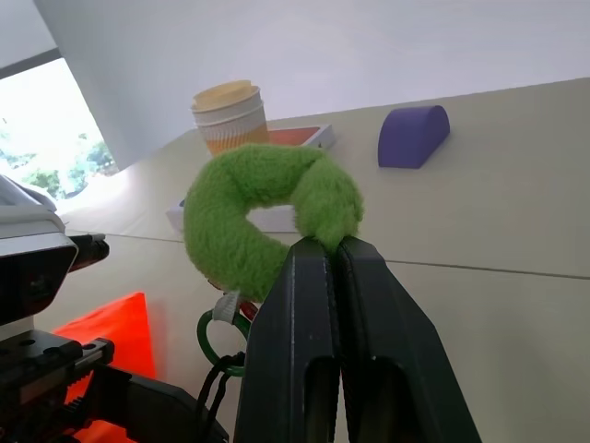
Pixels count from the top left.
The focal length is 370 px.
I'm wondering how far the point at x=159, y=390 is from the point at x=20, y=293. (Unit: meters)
0.067 m.
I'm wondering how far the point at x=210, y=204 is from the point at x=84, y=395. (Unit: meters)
0.120 m.
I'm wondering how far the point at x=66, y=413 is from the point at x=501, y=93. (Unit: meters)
0.590 m.
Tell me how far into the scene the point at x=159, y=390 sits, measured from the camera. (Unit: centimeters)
15.1 cm.
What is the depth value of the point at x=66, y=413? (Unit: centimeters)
15.7 cm.
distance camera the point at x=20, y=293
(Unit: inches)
5.6 in.
